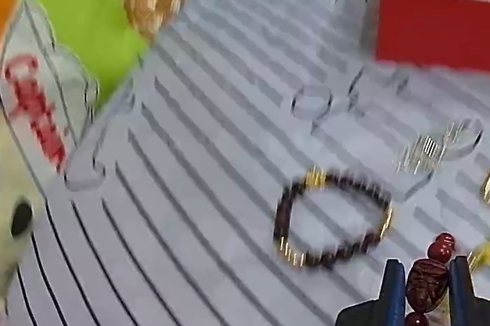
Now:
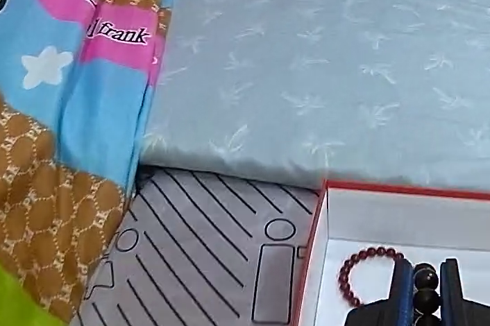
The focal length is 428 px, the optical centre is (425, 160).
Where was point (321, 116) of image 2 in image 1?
out of view
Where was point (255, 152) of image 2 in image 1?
out of view
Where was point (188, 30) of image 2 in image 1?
out of view
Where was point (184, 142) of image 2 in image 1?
out of view
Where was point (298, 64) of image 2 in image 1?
out of view
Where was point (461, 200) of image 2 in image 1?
out of view
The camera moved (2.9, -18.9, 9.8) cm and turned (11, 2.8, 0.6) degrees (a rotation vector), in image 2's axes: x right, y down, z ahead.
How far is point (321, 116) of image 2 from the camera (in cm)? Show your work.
Match in image 1: out of view, so can't triangulate
Depth ≈ 42.5 cm
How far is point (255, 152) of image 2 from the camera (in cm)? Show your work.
Match in image 1: out of view, so can't triangulate
Depth ≈ 36.9 cm
